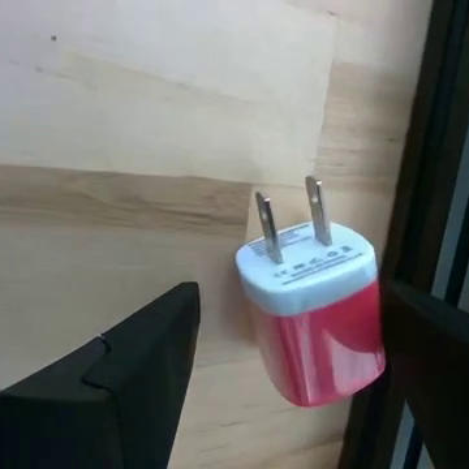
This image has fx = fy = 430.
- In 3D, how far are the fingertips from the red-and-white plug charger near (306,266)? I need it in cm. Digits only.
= 1.8
